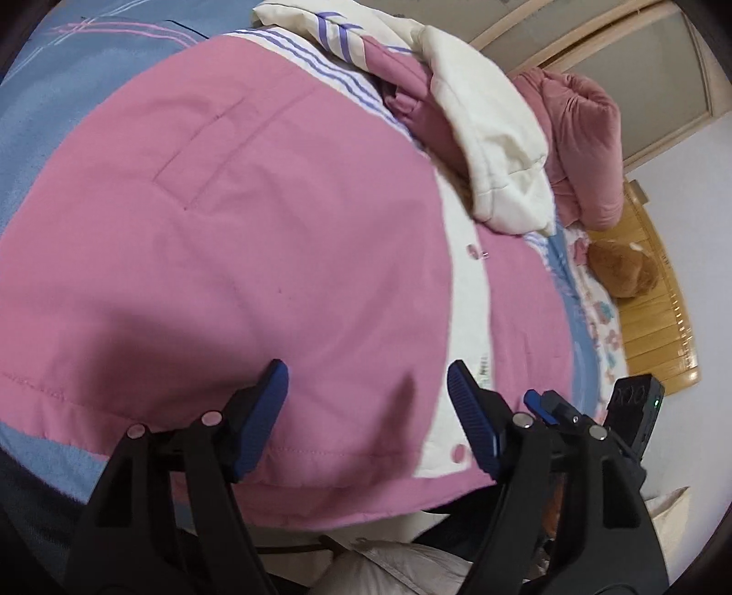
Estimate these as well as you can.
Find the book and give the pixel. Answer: I don't see the book anywhere in the frame.
Give a pixel on the welt pocket, and its distance along the optical axis in cm. Answer: [229, 137], 12 centimetres
